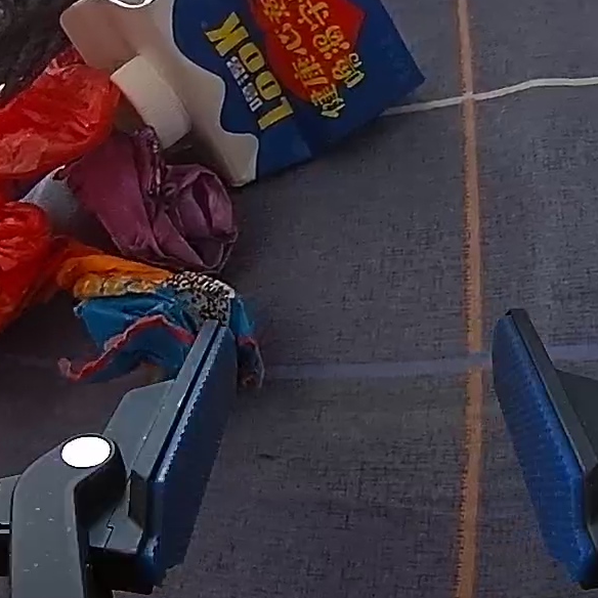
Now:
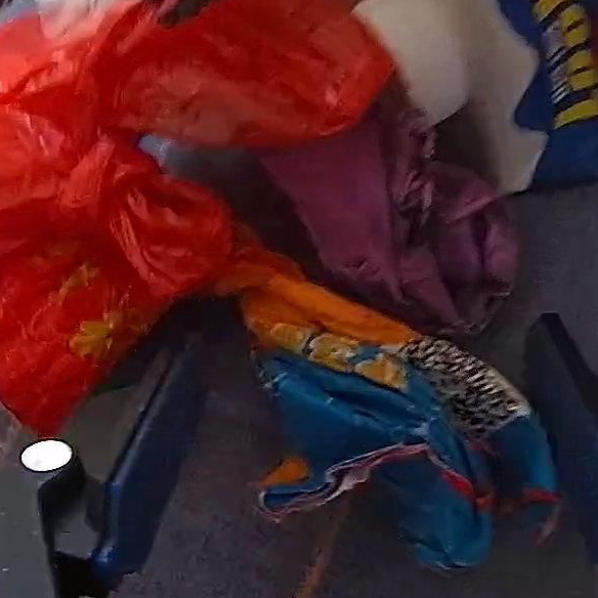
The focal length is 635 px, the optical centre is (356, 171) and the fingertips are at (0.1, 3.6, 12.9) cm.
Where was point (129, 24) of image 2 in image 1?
out of view
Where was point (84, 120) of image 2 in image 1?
out of view
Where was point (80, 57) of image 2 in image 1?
out of view
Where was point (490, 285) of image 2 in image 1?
[222, 237]
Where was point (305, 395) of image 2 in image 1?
[98, 310]
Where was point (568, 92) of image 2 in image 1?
[262, 103]
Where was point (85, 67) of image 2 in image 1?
out of view
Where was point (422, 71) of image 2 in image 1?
[154, 106]
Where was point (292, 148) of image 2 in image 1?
[73, 165]
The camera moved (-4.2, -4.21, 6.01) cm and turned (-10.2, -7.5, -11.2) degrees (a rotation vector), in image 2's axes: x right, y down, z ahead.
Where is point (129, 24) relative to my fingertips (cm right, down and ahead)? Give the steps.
Same point in image 1: out of view, so can't triangulate
Depth ~ 13.7 cm
Right of the camera ~ -5.2 cm
Down from the camera ~ -3.4 cm
From the fingertips = (right, down, depth) - fingertips = (-5.2, -3.4, 13.7) - (0.1, 3.6, 12.9) = (-5.3, -7.0, 0.8) cm
Would the fingertips close on that exact spot? no
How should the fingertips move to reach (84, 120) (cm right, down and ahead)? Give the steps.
Same point in image 1: out of view, so can't triangulate
Depth ~ 13.2 cm
Right of the camera ~ -6.1 cm
Down from the camera ~ -1.1 cm
From the fingertips = (right, down, depth) - fingertips = (-6.1, -1.1, 13.2) - (0.1, 3.6, 12.9) = (-6.2, -4.7, 0.3) cm
Would the fingertips close on that exact spot? no
